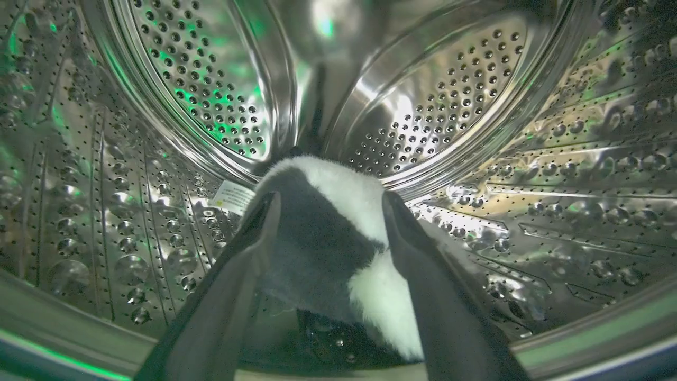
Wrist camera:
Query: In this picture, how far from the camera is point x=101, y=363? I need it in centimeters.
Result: 11.0 centimeters
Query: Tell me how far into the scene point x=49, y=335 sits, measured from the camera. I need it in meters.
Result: 0.103 meters
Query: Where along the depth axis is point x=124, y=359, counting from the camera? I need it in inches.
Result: 4.5 inches
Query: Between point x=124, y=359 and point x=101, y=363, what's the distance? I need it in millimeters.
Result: 9 millimeters
